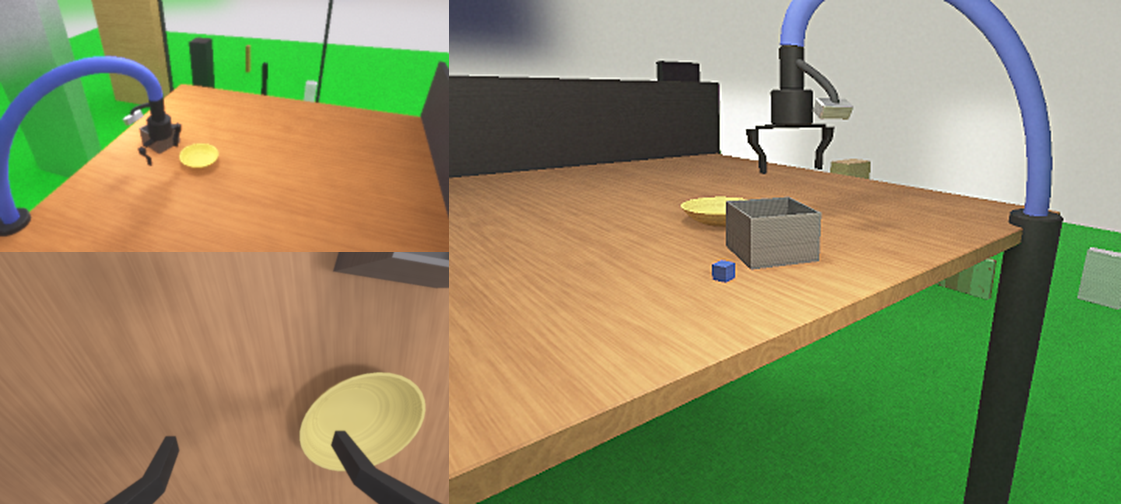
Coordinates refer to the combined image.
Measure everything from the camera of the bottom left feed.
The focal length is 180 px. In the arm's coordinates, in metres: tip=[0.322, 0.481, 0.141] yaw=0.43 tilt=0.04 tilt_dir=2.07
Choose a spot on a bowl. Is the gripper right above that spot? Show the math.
Bowl: at (364, 417)
Where the gripper would land: (249, 385)
Offset right in the image ≈ 0.144 m
Offset up in the image ≈ -0.047 m
Image right, in the arm's axes = (cos(yaw), sin(yaw)) = (cos(0.43), sin(0.43)) = (0.909, 0.417)
Image up, in the arm's axes = (-sin(yaw), cos(yaw)) = (-0.417, 0.909)
Move = offset right · image right + offset up · image up = 0.144 · (0.909, 0.417) + (-0.047) · (-0.417, 0.909) = (0.150, 0.017) m
New position = tip + move = (0.322, 0.481) + (0.150, 0.017) = (0.472, 0.498) m
Distance to move = √(0.150² + 0.017²) = 0.151 m
Lined up (within 0.02 m)? 0.151 ≥ 0.02, so no
